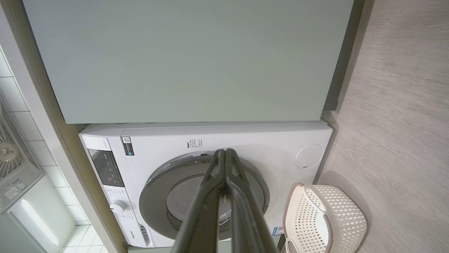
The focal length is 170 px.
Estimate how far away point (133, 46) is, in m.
0.42
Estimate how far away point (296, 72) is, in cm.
51.6
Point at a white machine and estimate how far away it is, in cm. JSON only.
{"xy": [150, 157], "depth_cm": 57.2}
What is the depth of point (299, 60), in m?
0.50
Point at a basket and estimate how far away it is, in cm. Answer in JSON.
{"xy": [329, 226], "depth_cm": 47.4}
